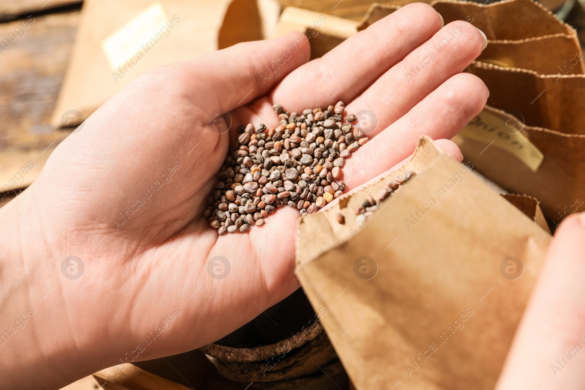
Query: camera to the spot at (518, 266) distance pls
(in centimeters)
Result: 13.0 cm from the camera.
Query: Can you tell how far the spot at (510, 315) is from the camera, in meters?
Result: Looks like 0.131 m.
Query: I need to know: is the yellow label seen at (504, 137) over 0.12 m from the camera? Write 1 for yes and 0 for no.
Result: 1
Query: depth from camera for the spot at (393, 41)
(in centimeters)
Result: I'd say 21.8 cm.
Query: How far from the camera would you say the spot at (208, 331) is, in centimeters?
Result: Roughly 18.5 cm from the viewpoint.
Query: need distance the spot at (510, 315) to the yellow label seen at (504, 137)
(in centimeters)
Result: Best guess: 12.6 cm.
